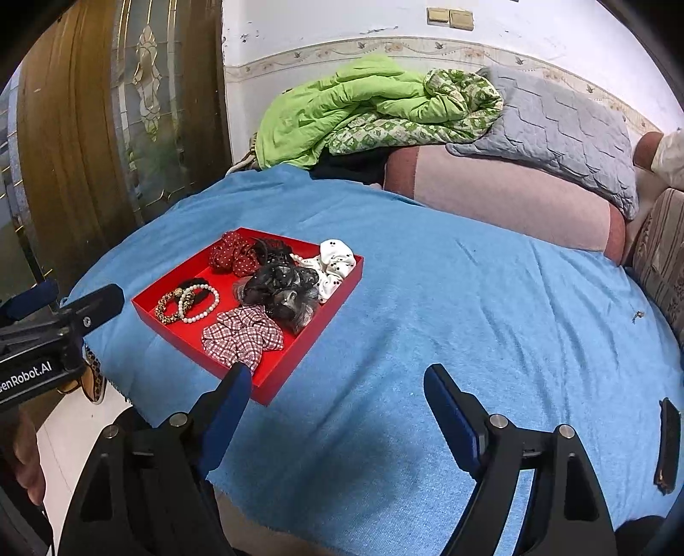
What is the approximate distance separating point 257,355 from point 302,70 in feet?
3.83

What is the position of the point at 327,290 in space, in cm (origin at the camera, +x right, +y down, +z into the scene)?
(-1.1, -0.7, 32.0)

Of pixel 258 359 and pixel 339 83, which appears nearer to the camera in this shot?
pixel 258 359

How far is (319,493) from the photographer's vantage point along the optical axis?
0.16 m

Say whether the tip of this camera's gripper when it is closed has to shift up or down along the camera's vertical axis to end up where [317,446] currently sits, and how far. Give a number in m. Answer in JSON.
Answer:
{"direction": "down", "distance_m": 0.086}

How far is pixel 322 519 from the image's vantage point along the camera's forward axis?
145 mm

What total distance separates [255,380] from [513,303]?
1.186 ft

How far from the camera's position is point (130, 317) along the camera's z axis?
29.9 cm

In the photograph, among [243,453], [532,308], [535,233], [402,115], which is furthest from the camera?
[402,115]

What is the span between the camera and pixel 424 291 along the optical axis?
13.91 inches

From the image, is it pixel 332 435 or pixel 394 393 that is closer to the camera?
pixel 332 435

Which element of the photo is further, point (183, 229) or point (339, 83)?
point (339, 83)

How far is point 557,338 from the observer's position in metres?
0.27

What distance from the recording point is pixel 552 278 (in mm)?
381

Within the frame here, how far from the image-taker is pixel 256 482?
0.17m

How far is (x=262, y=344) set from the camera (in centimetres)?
25.6

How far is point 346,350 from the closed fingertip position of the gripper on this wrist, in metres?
0.14

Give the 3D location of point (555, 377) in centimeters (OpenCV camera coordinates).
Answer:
(26.0, 9.7, 22.3)

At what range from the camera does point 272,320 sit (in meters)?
0.28

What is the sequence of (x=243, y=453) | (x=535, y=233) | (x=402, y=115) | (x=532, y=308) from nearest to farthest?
1. (x=243, y=453)
2. (x=532, y=308)
3. (x=535, y=233)
4. (x=402, y=115)

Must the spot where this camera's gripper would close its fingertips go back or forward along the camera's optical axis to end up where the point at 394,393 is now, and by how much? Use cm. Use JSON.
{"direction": "forward", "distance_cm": 9.9}

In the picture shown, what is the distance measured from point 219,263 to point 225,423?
1.043ft

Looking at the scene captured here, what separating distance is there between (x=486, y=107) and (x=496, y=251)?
424mm

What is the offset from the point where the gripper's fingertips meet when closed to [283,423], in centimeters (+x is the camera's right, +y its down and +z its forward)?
(-4.7, 7.4, 7.8)

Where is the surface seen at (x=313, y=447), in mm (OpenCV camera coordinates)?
(-19, 123, 191)

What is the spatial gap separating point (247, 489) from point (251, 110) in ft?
4.62

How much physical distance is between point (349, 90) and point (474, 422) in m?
0.85
